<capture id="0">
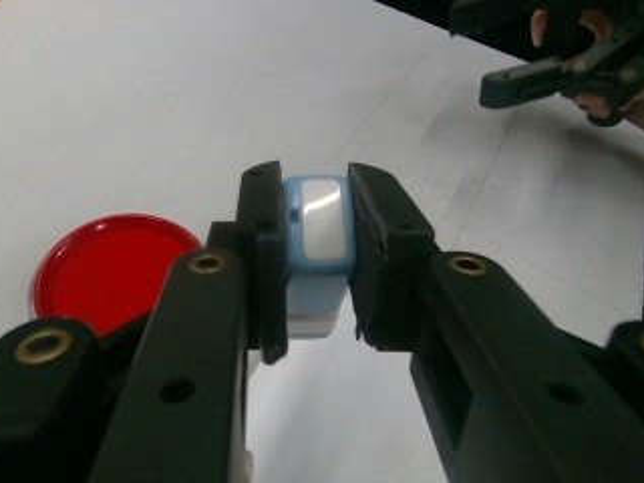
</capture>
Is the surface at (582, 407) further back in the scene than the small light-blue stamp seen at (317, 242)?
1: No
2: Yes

1: No

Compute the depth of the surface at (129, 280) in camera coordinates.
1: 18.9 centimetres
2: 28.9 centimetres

1: 18.9 centimetres

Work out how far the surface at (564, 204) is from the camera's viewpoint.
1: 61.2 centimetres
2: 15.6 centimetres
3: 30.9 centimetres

3: 30.9 centimetres

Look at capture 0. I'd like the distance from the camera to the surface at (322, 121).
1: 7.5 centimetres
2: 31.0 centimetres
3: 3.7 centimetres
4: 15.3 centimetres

2: 31.0 centimetres

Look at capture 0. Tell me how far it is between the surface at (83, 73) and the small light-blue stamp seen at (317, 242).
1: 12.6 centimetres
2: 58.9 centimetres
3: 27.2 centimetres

3: 27.2 centimetres

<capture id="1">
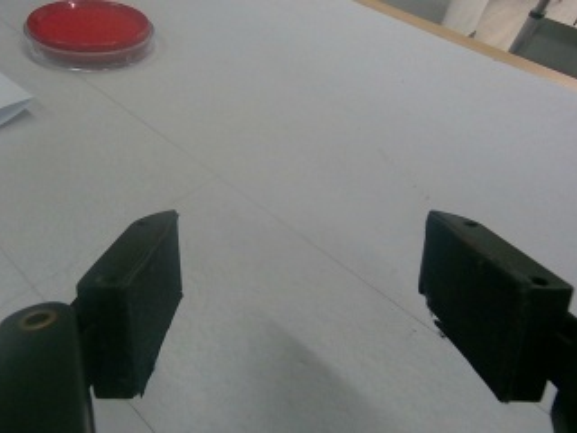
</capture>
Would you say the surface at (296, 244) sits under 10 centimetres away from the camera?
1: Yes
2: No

2: No

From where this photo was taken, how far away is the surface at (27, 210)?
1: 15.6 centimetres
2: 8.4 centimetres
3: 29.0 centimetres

1: 15.6 centimetres

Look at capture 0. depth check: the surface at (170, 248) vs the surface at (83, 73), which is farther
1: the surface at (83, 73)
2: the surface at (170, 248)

1: the surface at (83, 73)

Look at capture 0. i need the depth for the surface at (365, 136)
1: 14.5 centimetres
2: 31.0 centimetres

2: 31.0 centimetres

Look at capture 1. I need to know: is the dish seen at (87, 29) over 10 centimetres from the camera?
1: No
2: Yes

2: Yes

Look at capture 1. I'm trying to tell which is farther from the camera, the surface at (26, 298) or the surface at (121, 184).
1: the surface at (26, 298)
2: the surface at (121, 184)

2: the surface at (121, 184)

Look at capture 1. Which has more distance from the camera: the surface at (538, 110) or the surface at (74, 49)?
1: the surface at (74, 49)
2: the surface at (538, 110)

2: the surface at (538, 110)

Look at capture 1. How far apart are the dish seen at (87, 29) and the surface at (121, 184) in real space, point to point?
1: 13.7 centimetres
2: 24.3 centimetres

1: 13.7 centimetres

